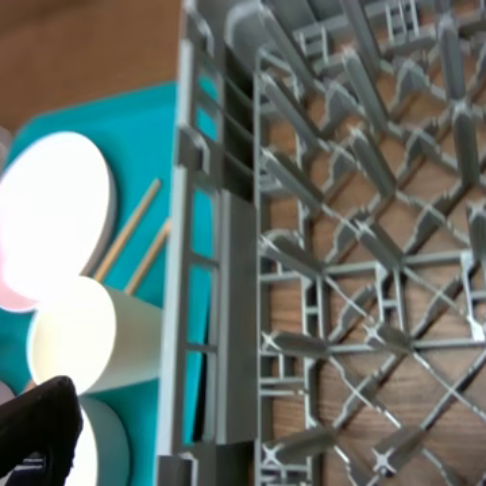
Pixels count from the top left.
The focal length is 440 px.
Q: Say whether the grey dish rack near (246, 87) is less than 20cm from the pincer tips.
(A) No
(B) Yes
A: A
Q: How much more forward travel do the fingers need to be level with the teal tray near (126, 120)?
(A) 9.6cm
(B) 19.4cm
(C) 4.7cm
(D) 39.3cm
A: D
Q: Which side of the fingers is the teal tray on, and how far over?
(A) 17.0cm to the left
(B) 17.0cm to the right
A: A
